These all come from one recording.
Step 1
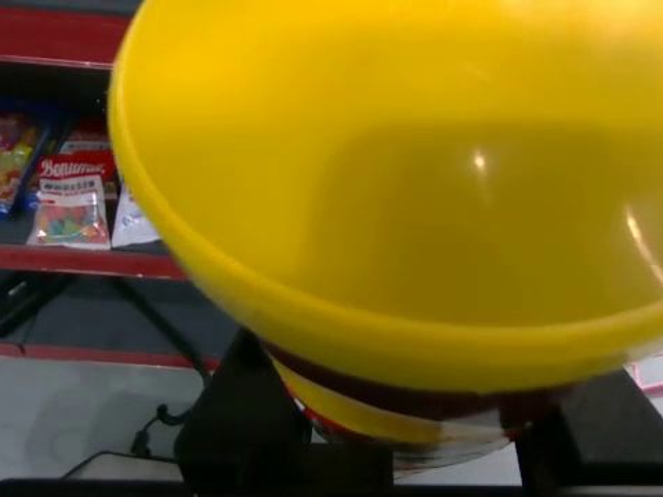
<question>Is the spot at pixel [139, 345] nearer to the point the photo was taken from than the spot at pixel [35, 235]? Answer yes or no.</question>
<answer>no</answer>
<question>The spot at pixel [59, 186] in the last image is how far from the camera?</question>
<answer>77.6 cm</answer>
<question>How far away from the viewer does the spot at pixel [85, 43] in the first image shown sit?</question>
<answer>38.8 cm</answer>
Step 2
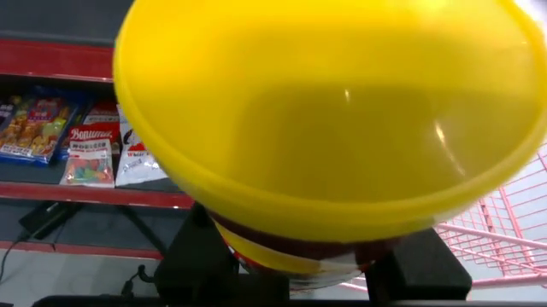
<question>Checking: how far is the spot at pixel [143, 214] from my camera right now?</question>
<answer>105.2 cm</answer>
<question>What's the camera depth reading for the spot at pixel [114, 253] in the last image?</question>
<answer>102.8 cm</answer>
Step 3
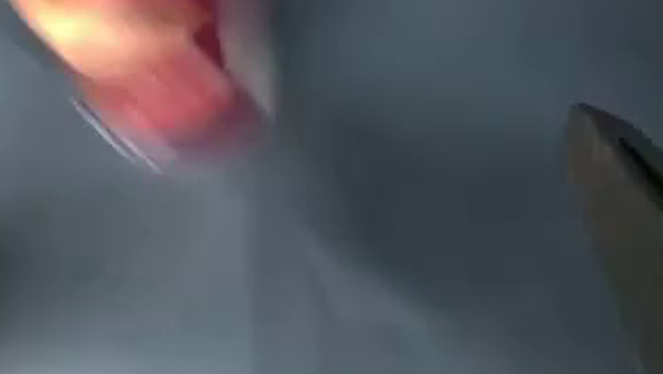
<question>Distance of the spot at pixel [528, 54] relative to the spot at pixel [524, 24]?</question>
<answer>1.2 cm</answer>
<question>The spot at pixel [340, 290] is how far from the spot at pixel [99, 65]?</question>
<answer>10.4 cm</answer>
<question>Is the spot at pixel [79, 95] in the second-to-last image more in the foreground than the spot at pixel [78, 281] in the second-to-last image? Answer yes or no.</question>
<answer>yes</answer>
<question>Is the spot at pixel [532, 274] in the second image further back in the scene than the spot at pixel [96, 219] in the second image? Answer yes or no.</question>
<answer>no</answer>
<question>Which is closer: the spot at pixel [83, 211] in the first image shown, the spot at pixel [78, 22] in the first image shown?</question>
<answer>the spot at pixel [78, 22] in the first image shown</answer>
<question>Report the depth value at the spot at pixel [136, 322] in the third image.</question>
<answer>23.6 cm</answer>
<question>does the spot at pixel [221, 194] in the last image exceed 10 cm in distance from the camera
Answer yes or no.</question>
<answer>yes</answer>
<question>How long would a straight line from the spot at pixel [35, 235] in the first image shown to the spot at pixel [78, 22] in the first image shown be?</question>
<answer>49.7 cm</answer>
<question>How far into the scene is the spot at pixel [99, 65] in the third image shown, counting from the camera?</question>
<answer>19.1 cm</answer>
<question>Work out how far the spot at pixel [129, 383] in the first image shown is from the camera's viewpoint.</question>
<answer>115.5 cm</answer>
